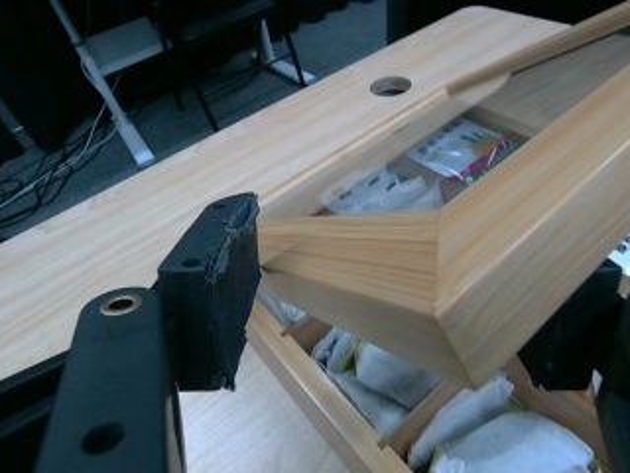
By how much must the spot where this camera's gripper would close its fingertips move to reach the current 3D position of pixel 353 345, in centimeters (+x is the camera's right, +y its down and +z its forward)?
(0.3, 5.1, 9.8)

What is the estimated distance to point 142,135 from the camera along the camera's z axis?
190.3 cm

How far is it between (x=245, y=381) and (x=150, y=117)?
1977 millimetres

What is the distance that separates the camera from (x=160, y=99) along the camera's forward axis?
2.117 meters

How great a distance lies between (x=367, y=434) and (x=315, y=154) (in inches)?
12.32

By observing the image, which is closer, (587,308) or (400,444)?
(587,308)

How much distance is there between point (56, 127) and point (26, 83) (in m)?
0.199

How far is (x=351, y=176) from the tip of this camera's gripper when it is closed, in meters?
0.183

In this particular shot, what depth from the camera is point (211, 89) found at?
2075 millimetres

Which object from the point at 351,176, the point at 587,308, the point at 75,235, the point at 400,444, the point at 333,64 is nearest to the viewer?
the point at 587,308

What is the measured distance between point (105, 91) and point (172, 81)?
1.270 ft

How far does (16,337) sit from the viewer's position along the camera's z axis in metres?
0.339

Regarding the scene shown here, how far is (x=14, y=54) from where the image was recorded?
1719mm

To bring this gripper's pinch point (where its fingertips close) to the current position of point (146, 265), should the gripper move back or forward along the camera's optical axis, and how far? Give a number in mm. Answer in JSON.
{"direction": "forward", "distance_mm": 258}

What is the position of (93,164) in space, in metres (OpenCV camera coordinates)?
(-0.901, -0.293, 1.793)

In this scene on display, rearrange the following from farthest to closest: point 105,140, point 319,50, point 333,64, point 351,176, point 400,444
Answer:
point 319,50
point 333,64
point 105,140
point 351,176
point 400,444

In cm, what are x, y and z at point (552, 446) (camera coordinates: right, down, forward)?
(9.5, 8.4, 16.4)

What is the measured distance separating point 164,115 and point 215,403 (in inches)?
76.69

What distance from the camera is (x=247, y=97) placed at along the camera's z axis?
1995 millimetres

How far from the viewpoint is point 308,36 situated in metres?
2.356

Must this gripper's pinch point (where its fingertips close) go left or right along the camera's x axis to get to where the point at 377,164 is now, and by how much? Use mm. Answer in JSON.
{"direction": "right", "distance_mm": 27}

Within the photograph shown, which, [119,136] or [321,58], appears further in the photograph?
[321,58]

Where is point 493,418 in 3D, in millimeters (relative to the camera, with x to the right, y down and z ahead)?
(82, 84, 191)

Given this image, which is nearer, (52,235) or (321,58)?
(52,235)

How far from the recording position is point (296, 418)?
25.3 centimetres

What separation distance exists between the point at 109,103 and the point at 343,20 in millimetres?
1374

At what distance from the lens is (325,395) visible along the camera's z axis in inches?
7.25
